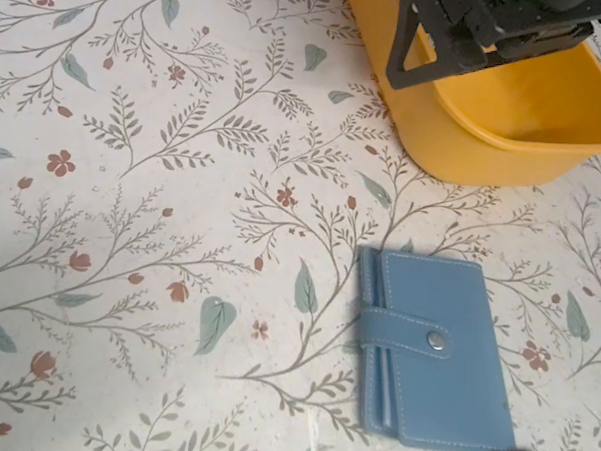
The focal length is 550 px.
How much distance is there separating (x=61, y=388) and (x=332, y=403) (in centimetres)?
14.2

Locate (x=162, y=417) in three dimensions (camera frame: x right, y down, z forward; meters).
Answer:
(-0.069, 0.086, 0.268)

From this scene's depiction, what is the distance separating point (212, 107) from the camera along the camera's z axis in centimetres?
36.6

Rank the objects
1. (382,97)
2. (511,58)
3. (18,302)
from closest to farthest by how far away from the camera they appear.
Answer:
(18,302) < (511,58) < (382,97)

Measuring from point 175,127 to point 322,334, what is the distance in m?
0.15

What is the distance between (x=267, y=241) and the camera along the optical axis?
337mm

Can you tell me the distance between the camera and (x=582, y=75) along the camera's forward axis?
44.5cm

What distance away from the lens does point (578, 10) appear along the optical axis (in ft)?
1.00

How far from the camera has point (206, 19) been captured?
40.5 centimetres

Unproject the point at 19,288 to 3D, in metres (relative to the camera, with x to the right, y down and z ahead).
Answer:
(-0.145, 0.030, 0.265)

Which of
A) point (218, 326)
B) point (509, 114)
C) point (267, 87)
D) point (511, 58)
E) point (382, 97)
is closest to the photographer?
point (218, 326)

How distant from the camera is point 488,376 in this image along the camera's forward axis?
33.3 cm

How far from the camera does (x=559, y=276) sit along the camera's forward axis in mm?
420

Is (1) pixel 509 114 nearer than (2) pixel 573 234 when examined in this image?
No

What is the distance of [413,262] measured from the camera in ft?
1.16

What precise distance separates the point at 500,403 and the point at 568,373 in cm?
8.0

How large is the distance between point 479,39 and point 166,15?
0.22 m

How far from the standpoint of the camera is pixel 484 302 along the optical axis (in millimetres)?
356

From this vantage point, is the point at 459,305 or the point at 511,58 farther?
the point at 459,305

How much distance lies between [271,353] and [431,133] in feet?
0.58

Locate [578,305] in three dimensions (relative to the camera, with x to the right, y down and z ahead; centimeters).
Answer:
(18.5, 4.8, 41.4)

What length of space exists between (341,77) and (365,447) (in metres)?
0.25

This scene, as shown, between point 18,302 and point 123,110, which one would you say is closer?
point 18,302
